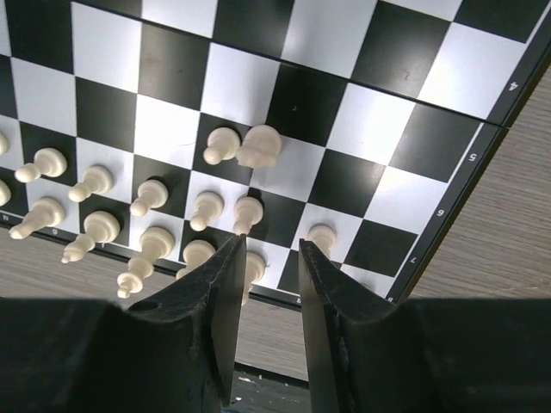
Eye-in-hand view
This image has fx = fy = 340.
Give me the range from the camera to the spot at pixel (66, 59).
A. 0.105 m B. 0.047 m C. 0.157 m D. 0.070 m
C
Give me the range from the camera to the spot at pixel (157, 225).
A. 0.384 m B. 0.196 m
B
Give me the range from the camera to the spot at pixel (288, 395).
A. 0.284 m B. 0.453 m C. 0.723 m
A
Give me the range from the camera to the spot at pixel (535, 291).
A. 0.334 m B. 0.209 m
B
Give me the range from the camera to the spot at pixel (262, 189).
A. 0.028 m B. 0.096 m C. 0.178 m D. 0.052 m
C
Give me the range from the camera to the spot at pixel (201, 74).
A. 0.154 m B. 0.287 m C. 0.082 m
A
